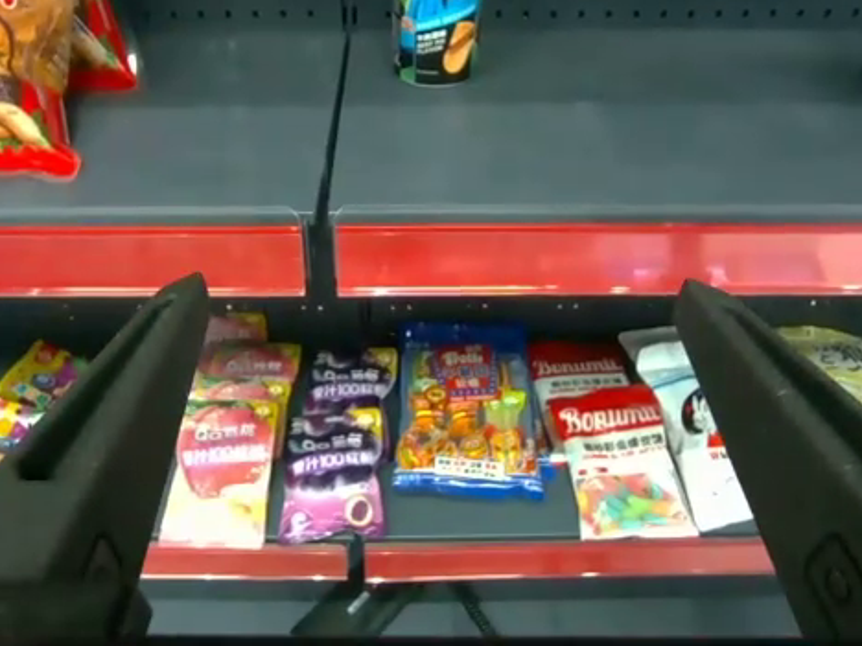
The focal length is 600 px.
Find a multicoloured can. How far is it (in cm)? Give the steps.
Location: (435, 11)
Edge pixels: (395, 34), (477, 34)
Size in pixels = 477 - 395 = 82 px
Physical size ≈ 6.0 cm
Distance from the camera = focal length · physical size / size in pixels = 600 · 6.0 / 82 = 43.9 cm
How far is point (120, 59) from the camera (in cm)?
45.0
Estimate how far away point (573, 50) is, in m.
0.494
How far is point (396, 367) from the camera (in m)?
0.732
